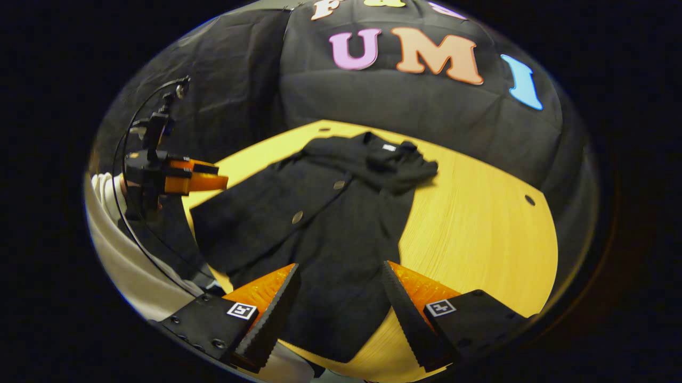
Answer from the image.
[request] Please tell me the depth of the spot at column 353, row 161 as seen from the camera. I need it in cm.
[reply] 37.9
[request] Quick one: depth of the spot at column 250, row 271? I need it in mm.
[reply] 216
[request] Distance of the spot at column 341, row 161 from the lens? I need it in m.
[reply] 0.386
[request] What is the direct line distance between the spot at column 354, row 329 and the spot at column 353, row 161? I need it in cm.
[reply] 35.6
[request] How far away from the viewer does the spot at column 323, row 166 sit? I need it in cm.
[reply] 39.3
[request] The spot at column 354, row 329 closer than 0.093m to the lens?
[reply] no
